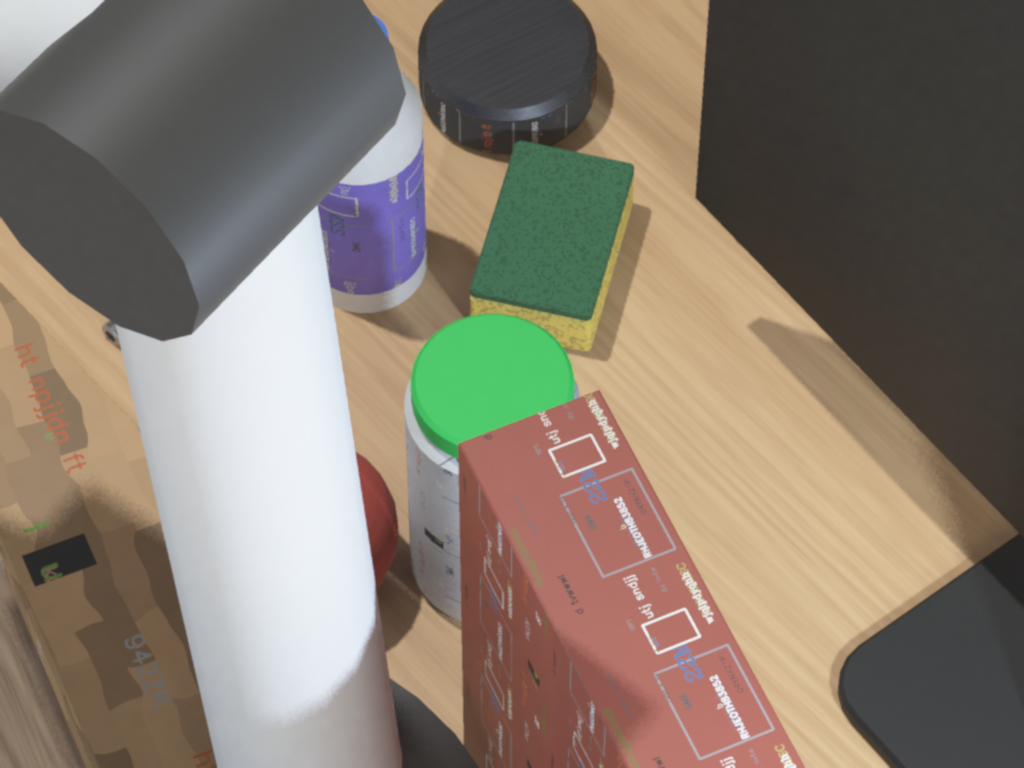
depth at the can at [507, 71]	188 cm
Distance (the sponge at [554, 240], the can at [507, 71])	10 cm
z offset the surface at [392, 283] from the surface at [713, 681]	42 cm
Euclidean distance the surface at [565, 644] to the surface at [392, 283]	44 cm
camera range to the sponge at [554, 240]	183 cm
the surface at [120, 65] range from camera	119 cm
depth reading for the surface at [941, 482]	180 cm
distance the surface at [713, 681] to the surface at [511, 311]	44 cm
